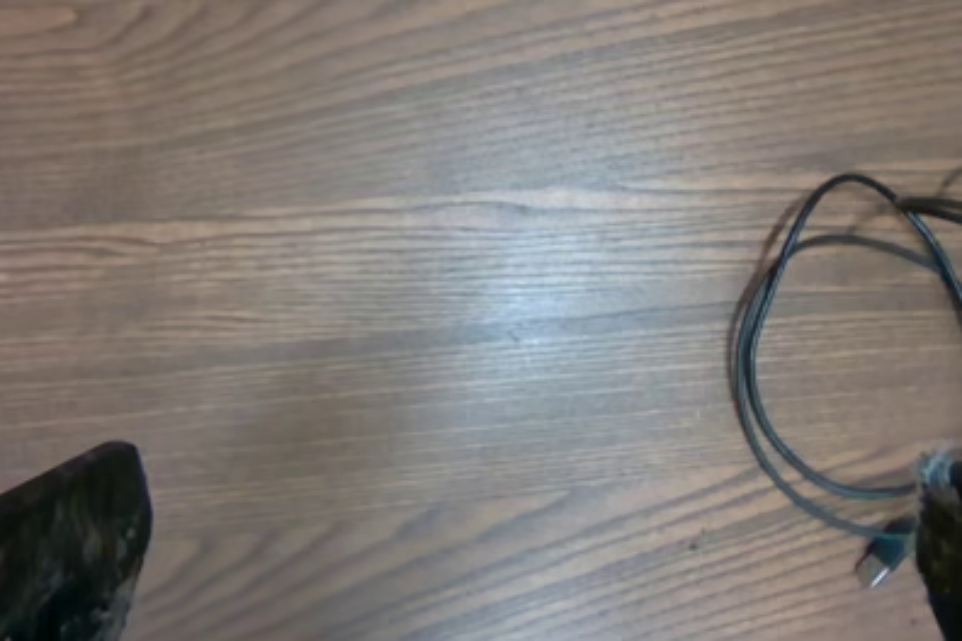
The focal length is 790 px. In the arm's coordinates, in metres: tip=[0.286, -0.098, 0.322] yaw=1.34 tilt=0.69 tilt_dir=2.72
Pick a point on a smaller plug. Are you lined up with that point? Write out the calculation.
Smaller plug: at (887, 552)
Going straight down, the gripper lands at: (445, 411)
Error right in the picture ≈ 0.245 m
Error up in the picture ≈ -0.075 m
Picture right, in the arm's axes = (cos(yaw), sin(yaw)) = (cos(1.34), sin(1.34)) = (0.229, 0.973)
Picture up, in the arm's axes = (-sin(yaw), cos(yaw)) = (-0.973, 0.229)
Move = error right × picture right + error up × picture up = 0.245 × (0.229, 0.973) + (-0.075) × (-0.973, 0.229) = (0.129, 0.221) m
Goal = tip + move = (0.286, -0.098) + (0.129, 0.221) = (0.415, 0.123) m
Length of the move = √(0.129² + 0.221²) = 0.256 m
Lined up (within 0.02 m)? 0.256 ≥ 0.02, so no
